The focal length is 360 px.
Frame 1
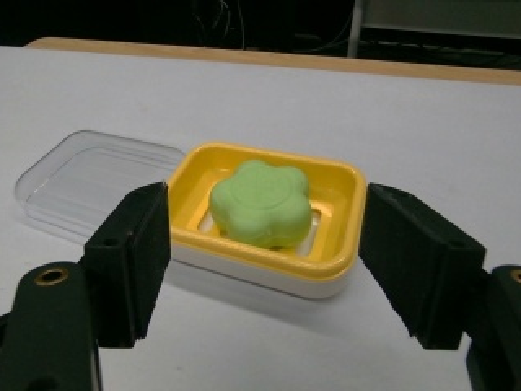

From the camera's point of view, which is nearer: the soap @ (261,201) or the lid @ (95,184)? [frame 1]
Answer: soap
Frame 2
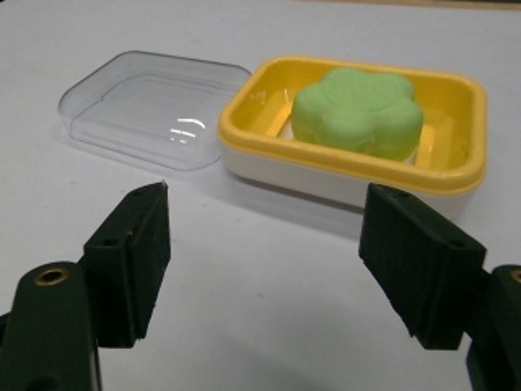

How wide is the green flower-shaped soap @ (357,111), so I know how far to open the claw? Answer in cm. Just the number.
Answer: 6.2
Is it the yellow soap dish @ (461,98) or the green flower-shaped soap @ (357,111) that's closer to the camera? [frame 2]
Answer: green flower-shaped soap
